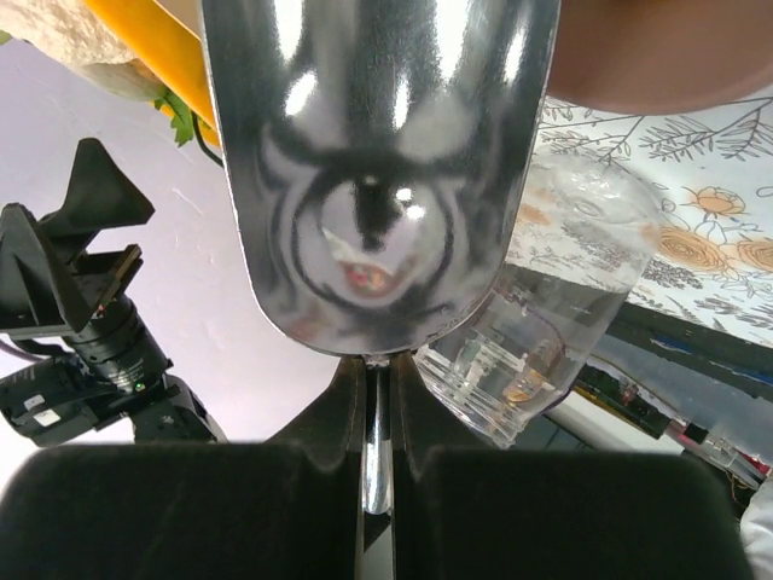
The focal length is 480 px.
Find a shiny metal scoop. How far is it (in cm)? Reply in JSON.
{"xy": [377, 120], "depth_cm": 8.3}
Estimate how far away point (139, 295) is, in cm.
73.5
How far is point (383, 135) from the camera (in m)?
0.09
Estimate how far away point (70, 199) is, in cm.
37.5
